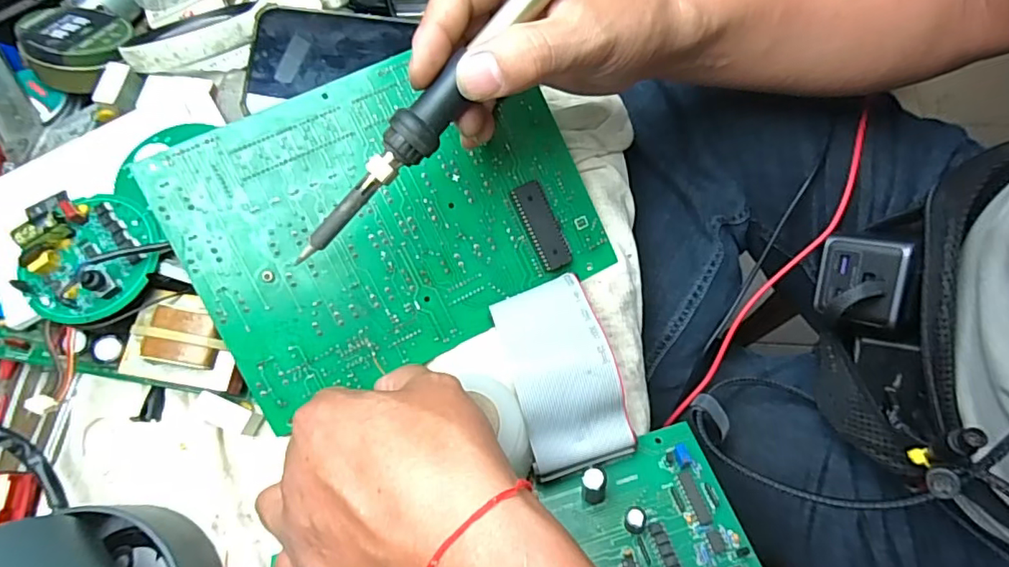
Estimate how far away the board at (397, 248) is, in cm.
30.3
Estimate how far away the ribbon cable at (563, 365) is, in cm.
28.4
